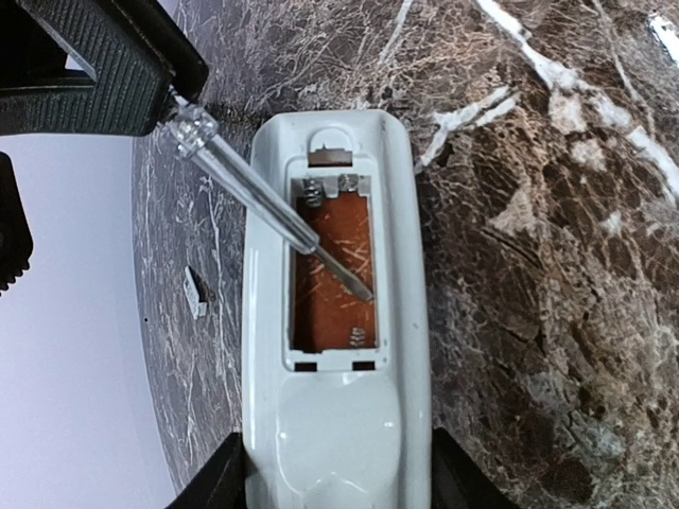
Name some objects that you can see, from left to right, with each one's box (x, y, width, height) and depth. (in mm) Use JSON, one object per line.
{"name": "small white plastic piece", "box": [184, 266, 23, 54], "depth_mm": 280}
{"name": "small white plastic piece", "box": [242, 110, 190, 399], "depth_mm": 78}

